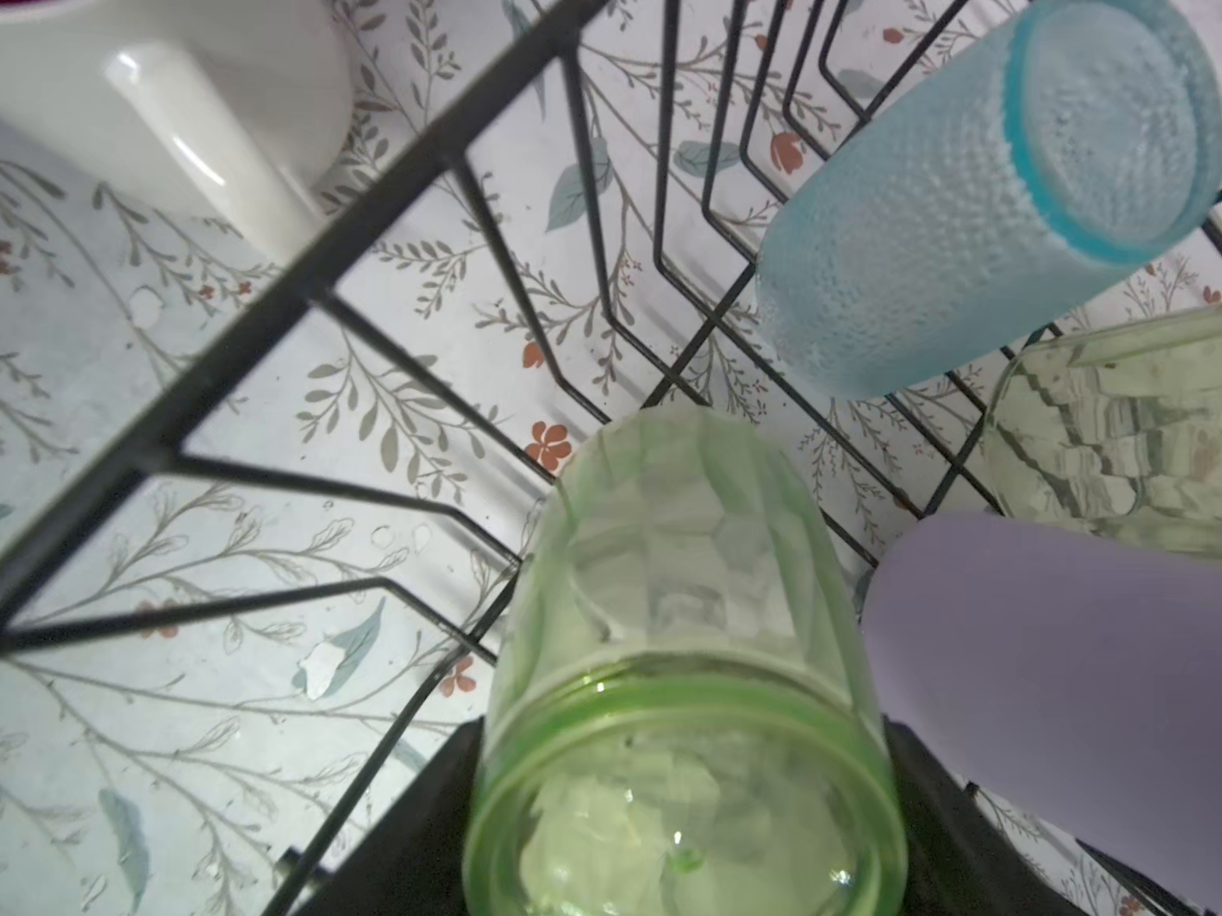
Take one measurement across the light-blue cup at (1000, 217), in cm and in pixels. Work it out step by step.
Physical size ≈ 5.9 cm
Opposite edges: (913, 87), (1065, 313)
Apparent size = √((1065 - 913)² + (313 - 87)²) = 272 px
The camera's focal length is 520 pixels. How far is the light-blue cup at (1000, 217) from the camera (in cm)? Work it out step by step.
Depth = focal length × physical size / apparent size = 520 × 5.9 / 272 = 11.3 cm
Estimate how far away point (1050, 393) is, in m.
0.189
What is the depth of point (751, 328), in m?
0.213
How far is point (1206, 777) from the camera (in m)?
0.098
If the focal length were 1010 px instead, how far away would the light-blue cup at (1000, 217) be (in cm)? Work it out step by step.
Depth = focal length × physical size / apparent size = 1010 × 5.9 / 272 = 21.9 cm
